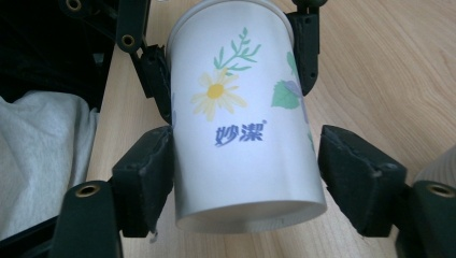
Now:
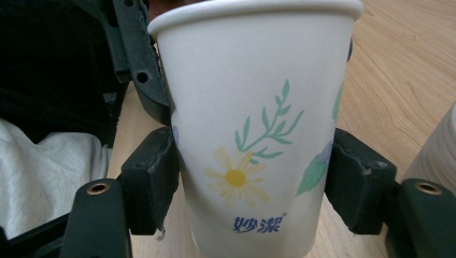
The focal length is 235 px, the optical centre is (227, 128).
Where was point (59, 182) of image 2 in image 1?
[38, 148]
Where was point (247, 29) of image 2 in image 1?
out of view
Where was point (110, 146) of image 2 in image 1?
[98, 110]
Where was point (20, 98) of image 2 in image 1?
out of view
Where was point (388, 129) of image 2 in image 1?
[416, 103]
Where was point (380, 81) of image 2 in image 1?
[407, 48]
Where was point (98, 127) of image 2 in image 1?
[85, 89]
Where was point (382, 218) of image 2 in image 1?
on the gripper
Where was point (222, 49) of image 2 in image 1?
out of view
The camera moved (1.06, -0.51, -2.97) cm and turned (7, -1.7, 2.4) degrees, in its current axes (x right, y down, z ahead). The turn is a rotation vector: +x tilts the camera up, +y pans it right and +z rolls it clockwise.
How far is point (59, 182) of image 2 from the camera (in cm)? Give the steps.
Same point in image 1: (38, 148)
Lens distortion: small
With the camera's turn undone = (38, 148) rotated by (-7, 1.7, -2.4) degrees = (47, 184)
Disparity in x = 47 − 59 = -12 px
Pixels from centre = 47 − 227 = -180 px
Depth = (focal length × move right − pixels from centre × move ahead) ÷ disparity = (235 × 1.06 − (-180) × (-2.97)) ÷ (-12) = (249.1 − 534.6) ÷ (-12) = -285.5 ÷ (-12) = 23.8 cm
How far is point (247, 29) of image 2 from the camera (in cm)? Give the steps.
Same point in image 1: out of view, so can't triangulate
Estimated depth ≈ 5.2 cm
